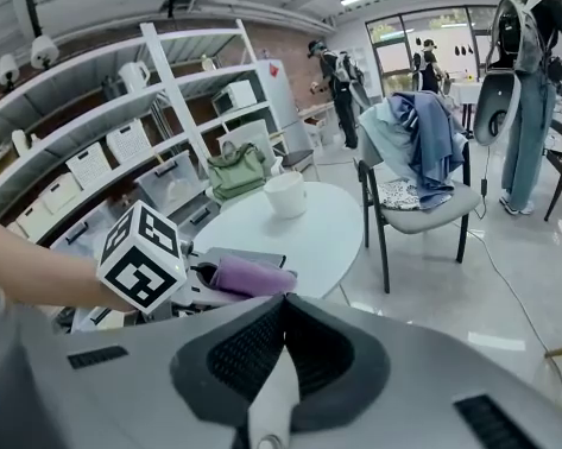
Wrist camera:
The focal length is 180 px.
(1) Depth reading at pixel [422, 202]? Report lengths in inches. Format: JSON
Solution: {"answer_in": 22.4}
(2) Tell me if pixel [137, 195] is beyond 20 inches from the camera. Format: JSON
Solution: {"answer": true}
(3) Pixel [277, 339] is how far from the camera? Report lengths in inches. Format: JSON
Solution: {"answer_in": 4.0}
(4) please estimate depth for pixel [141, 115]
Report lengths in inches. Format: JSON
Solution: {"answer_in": 51.5}
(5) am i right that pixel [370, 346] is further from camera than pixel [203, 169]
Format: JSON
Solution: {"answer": false}
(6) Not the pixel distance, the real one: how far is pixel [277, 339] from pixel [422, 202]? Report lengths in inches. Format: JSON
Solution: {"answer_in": 28.7}
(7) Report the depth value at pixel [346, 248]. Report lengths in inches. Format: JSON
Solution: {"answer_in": 12.0}
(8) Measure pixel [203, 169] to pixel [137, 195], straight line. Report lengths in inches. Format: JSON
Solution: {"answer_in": 22.7}
